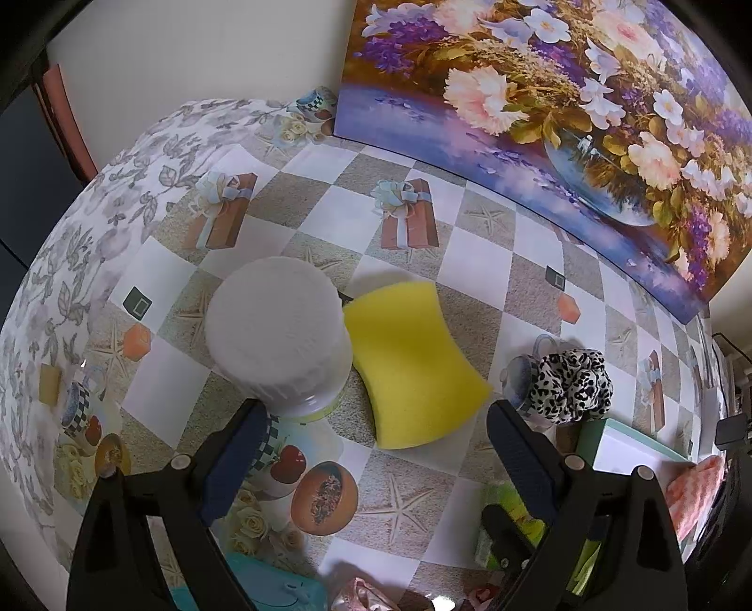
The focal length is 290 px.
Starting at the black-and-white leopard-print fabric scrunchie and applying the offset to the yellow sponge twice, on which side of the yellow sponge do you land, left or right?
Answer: left
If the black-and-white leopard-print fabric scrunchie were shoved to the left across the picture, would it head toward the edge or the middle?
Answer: the middle
